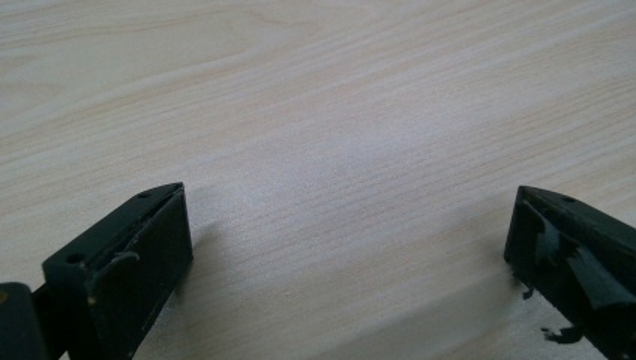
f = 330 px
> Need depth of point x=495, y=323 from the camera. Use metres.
About 0.089 m from the camera.
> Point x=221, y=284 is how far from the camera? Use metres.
Its depth is about 0.095 m.
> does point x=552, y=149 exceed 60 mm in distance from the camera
yes
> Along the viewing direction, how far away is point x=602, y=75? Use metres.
Roughly 0.129 m.
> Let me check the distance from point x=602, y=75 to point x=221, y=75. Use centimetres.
~15.2 cm
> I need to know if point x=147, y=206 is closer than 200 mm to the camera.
yes
